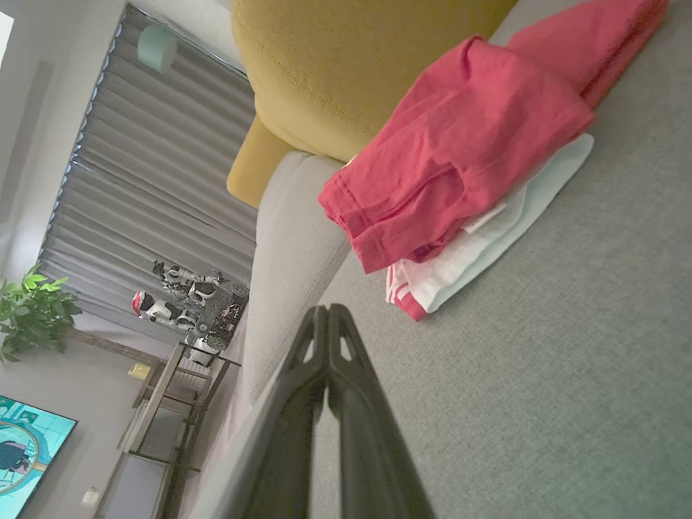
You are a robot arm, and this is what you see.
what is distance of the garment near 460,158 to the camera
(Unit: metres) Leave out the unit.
0.203
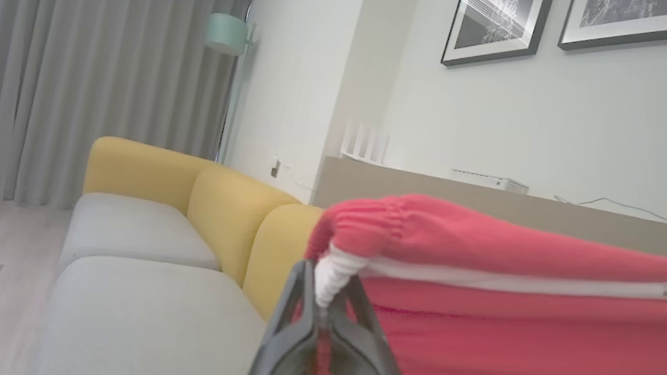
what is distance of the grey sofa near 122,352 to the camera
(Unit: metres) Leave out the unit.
0.747
